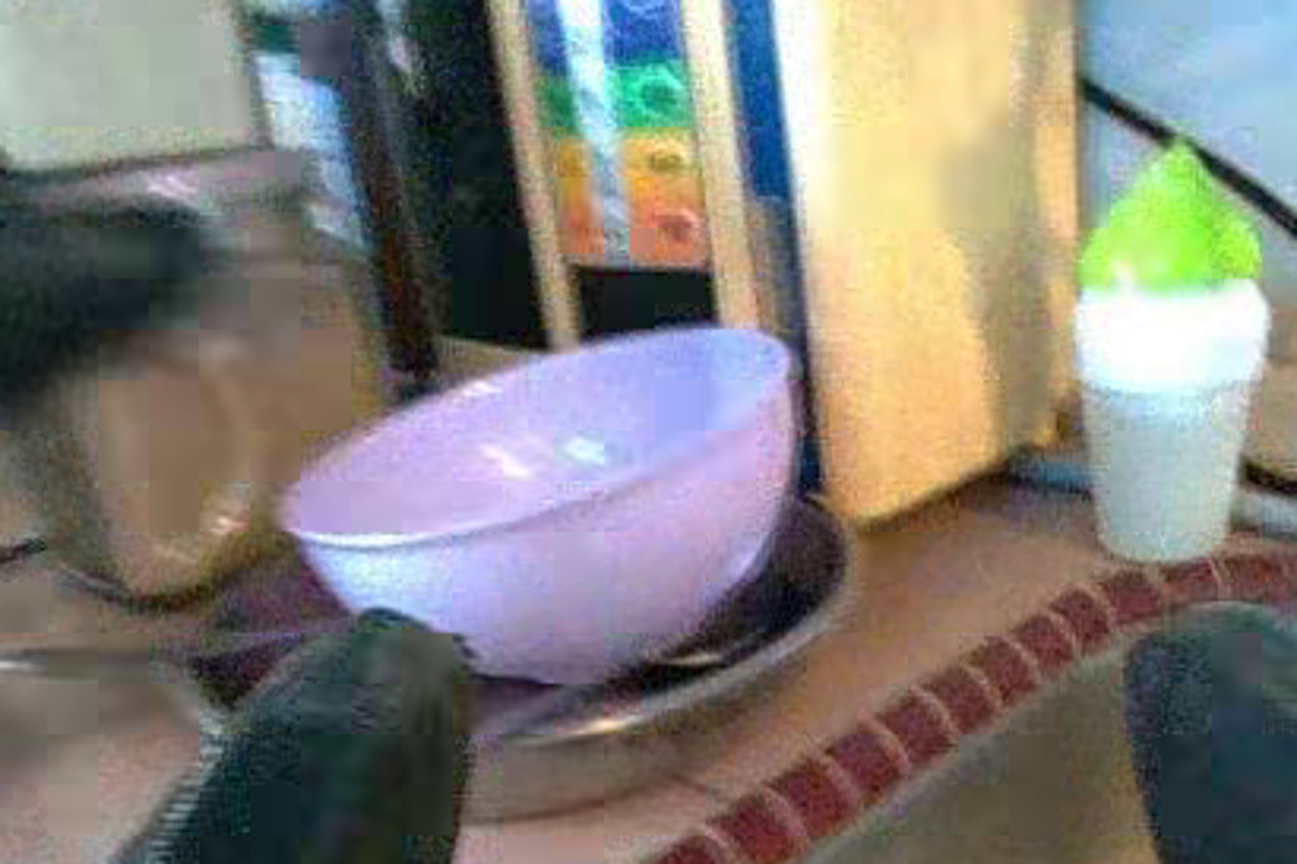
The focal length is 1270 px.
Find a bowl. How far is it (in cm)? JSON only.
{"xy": [561, 511], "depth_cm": 28.7}
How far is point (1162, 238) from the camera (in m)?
0.344
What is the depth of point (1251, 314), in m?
0.342
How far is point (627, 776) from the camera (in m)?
0.292
